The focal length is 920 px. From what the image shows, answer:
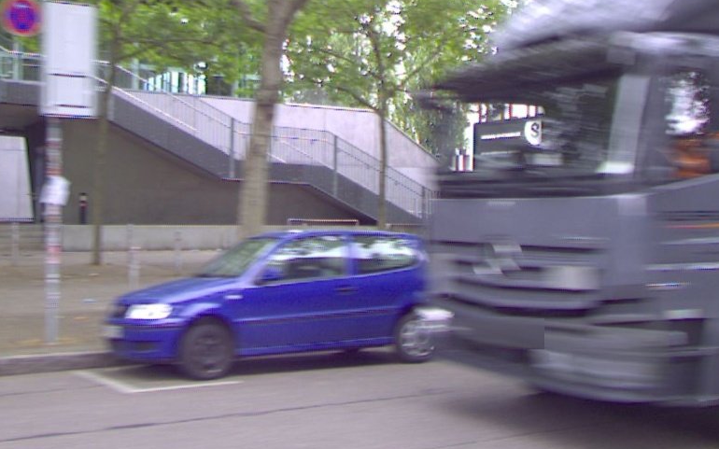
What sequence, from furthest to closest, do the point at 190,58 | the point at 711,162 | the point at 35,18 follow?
the point at 190,58 > the point at 35,18 > the point at 711,162

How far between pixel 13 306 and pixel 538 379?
7345 mm

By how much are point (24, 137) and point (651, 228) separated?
26.3 meters

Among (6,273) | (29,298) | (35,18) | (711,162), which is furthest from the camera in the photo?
(6,273)

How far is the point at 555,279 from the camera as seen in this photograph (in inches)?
266

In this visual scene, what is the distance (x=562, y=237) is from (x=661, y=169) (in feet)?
2.88

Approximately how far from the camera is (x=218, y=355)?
28.9 ft

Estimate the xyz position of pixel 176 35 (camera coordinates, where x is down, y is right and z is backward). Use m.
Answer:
(-3.86, -3.91, -19.15)

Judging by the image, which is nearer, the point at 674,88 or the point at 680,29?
the point at 680,29

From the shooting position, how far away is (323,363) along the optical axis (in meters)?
9.27

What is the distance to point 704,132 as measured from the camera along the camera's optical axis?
5989mm

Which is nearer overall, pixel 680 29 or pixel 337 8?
pixel 680 29

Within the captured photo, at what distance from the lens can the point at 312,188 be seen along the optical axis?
30.1m

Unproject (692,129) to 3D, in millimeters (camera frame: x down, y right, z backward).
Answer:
(-590, 2107, -6042)

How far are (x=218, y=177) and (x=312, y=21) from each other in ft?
25.6

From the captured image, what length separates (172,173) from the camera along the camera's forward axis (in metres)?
27.8

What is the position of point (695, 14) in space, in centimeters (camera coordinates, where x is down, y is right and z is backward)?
(-134, 220, -624)

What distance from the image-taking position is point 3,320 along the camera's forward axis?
1108 cm

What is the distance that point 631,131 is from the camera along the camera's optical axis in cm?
793

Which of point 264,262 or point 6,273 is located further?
point 6,273

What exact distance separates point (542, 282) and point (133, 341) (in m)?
3.91

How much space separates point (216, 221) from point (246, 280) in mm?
18244

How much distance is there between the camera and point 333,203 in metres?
30.8
